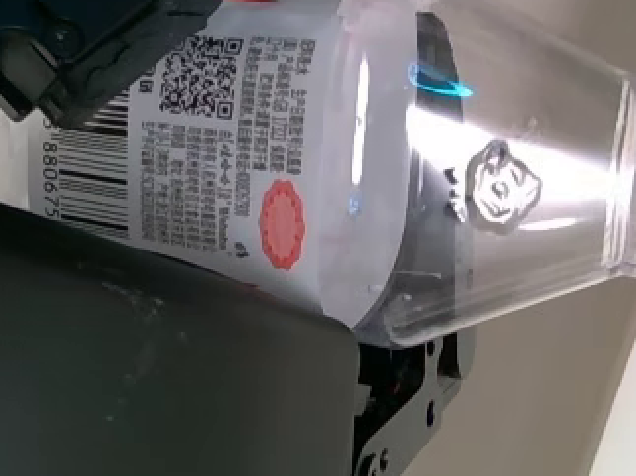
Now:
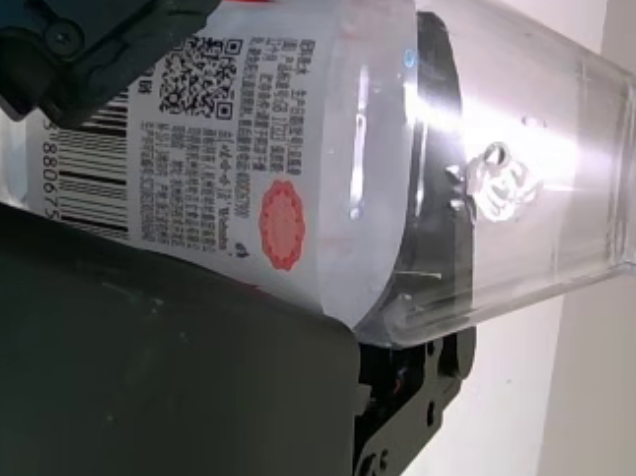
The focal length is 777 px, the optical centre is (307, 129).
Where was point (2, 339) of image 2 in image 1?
on the gripper
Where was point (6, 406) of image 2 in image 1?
on the gripper
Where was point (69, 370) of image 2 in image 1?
on the gripper
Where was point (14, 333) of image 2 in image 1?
on the gripper
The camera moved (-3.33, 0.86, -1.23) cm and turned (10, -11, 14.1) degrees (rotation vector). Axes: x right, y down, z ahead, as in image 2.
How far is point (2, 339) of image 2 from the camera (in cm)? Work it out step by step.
Match in image 1: it moves with the camera, so can't triangulate
Depth by eye ≈ 5.8 cm
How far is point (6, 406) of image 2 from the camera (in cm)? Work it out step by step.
Match in image 1: it moves with the camera, so can't triangulate
Depth by eye ≈ 5.8 cm
